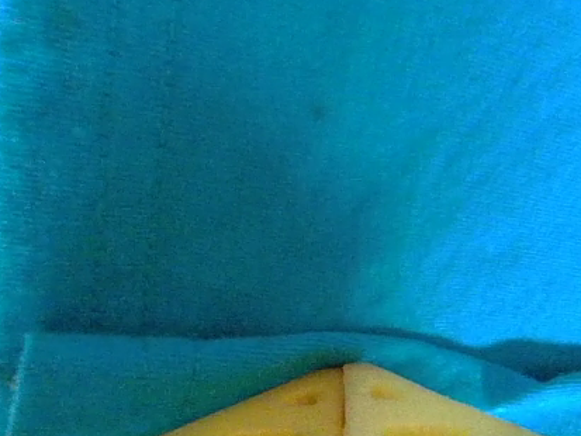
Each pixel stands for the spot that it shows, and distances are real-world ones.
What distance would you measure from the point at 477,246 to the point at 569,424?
4.8 cm

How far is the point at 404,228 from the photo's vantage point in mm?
88

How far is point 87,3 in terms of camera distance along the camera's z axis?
0.219ft

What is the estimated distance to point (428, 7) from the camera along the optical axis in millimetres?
78

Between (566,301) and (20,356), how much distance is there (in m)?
0.09

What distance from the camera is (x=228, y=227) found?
0.08 metres

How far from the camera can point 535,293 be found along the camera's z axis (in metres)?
0.10

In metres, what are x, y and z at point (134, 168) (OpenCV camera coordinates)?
(-0.021, -0.007, 0.075)

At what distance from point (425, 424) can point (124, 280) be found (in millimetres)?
45

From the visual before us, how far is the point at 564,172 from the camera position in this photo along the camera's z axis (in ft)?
0.30

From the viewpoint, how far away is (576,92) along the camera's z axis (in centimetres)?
8.8

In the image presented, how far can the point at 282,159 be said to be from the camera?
0.08m

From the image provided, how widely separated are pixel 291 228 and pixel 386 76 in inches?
1.05

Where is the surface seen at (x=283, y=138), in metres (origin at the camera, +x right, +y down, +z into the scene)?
(-0.001, -0.011, 0.079)

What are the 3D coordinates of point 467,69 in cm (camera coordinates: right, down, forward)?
(2.7, -2.3, 8.2)

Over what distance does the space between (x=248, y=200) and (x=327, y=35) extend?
26 millimetres

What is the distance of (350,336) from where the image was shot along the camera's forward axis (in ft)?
0.30
